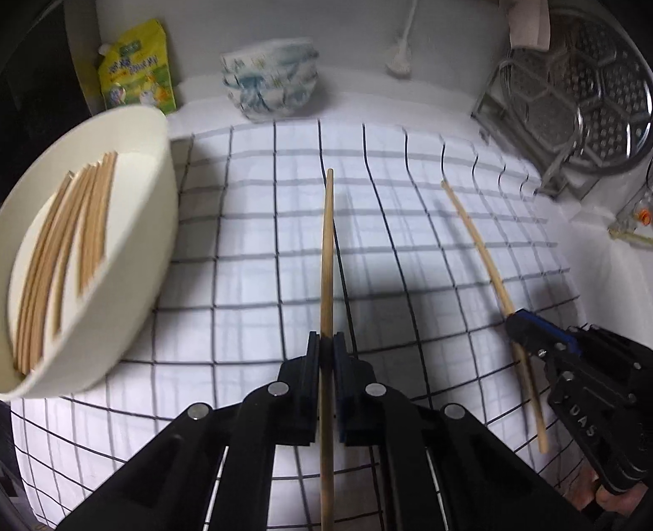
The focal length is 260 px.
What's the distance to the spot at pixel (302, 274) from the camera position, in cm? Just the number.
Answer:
18.4
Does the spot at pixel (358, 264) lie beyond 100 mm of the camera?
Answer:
yes
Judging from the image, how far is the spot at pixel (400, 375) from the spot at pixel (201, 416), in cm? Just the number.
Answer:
13.2
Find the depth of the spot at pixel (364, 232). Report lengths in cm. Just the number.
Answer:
20.9
